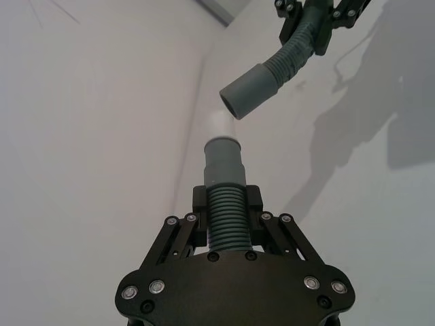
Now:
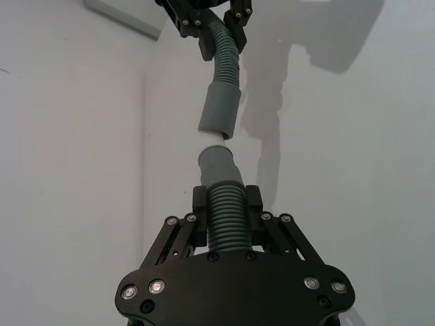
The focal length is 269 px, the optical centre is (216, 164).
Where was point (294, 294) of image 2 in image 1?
on the gripper
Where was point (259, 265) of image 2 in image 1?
on the gripper
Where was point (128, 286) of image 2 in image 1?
on the gripper
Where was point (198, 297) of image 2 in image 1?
on the gripper
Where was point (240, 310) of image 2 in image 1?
on the gripper
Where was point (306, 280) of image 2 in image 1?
on the gripper
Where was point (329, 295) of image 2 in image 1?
on the gripper
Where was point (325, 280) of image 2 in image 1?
on the gripper
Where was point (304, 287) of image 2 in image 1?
on the gripper
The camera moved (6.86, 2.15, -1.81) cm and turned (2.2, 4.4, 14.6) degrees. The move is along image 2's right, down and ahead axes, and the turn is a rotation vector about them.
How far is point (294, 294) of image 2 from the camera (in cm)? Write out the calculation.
In image 1: it moves with the camera, so can't triangulate
Estimated depth: about 9.8 cm
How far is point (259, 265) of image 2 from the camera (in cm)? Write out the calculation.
In image 1: it moves with the camera, so can't triangulate
Estimated depth: about 11.1 cm
